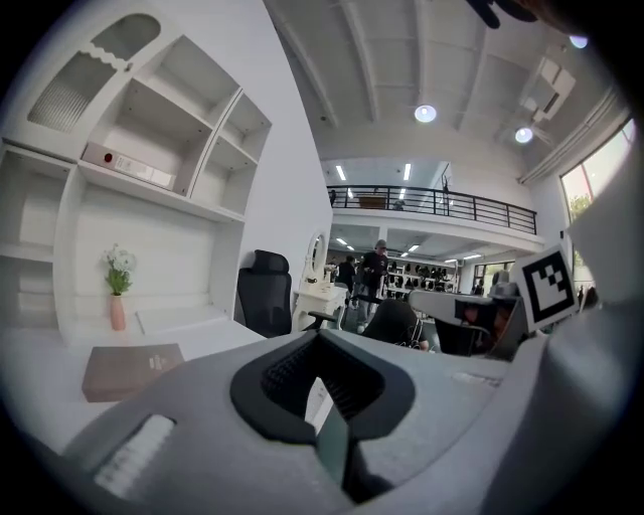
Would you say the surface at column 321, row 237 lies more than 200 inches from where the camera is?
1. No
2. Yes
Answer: 1
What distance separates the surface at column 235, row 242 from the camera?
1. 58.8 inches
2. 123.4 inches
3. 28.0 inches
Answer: 3
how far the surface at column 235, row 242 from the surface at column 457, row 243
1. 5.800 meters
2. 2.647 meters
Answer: 1
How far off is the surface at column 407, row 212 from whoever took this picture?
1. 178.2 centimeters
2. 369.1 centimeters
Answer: 2
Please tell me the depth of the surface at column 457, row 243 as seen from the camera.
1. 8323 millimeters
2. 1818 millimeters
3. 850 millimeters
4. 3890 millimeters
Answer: 4
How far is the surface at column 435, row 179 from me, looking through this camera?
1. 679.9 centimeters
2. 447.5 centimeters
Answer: 2
